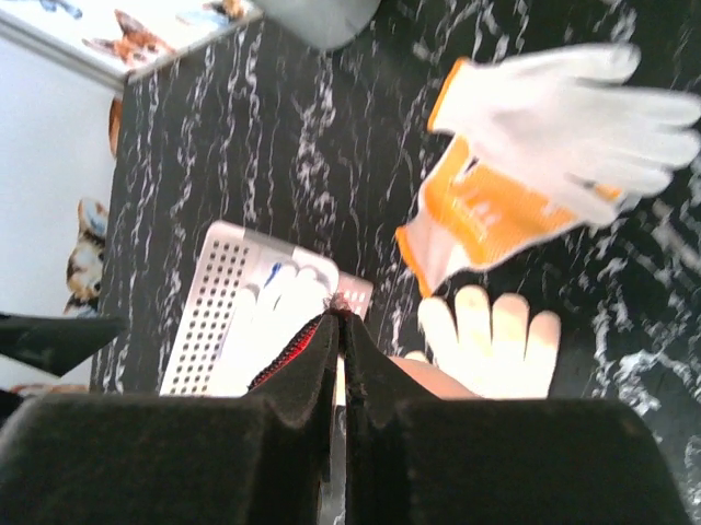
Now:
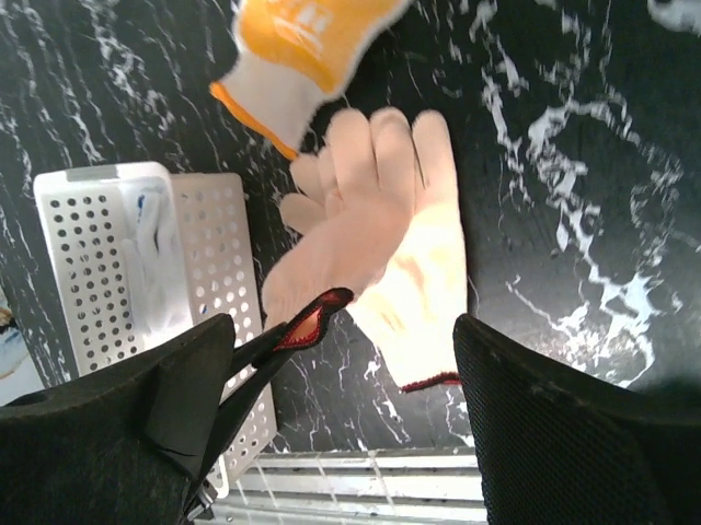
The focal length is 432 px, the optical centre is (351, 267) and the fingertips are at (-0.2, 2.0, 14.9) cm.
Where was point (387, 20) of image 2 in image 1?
[541, 239]
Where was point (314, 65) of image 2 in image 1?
[474, 243]
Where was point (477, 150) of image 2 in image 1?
[576, 355]
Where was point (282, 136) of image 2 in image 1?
[428, 279]
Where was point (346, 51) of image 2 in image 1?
[504, 247]
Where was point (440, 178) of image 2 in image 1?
[541, 362]
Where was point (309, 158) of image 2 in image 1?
[439, 301]
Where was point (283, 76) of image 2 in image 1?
[444, 238]
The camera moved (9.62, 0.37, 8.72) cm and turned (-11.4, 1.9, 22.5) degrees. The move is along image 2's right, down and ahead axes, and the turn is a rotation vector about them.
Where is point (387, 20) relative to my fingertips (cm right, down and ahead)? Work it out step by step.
In image 1: (541, 239)
Lens distortion: small
Without the rotation = (541, 239) rotated by (11.4, -1.9, -22.5) degrees = (490, 82)
Parallax in x = 490 - 387 = 103 px
Pixels from centre = 490 - 351 = 139 px
Depth = (focal length × move right - pixels from centre × move ahead) / parallax = (432 × 9.62 - 139 × 8.72) / 103 = (4155.84 - 1212.08) / 103 = 2943.76 / 103 = 28.6 cm
Right of the camera ≈ 2.4 cm
Down from the camera ≈ -16.6 cm
From the fingertips = (right, down, depth) - fingertips = (2.4, -16.6, 28.6) - (-0.2, 2.0, 14.9) = (2.6, -18.6, 13.7) cm
If I closed now, would that point be between the fingertips? no
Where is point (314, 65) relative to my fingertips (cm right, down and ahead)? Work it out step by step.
In image 1: (474, 243)
Lens distortion: small
Without the rotation = (474, 243) rotated by (11.4, -1.9, -22.5) degrees = (428, 113)
Parallax in x = 428 - 314 = 114 px
Pixels from centre = 428 - 351 = 77 px
Depth = (focal length × move right - pixels from centre × move ahead) / parallax = (432 × 9.62 - 77 × 8.72) / 114 = (4155.84 - 671.44) / 114 = 3484.4 / 114 = 30.6 cm
Right of the camera ≈ -2.6 cm
Down from the camera ≈ -14.5 cm
From the fingertips = (right, down, depth) - fingertips = (-2.6, -14.5, 30.6) - (-0.2, 2.0, 14.9) = (-2.4, -16.5, 15.7) cm
If I closed now, would that point be between the fingertips? no
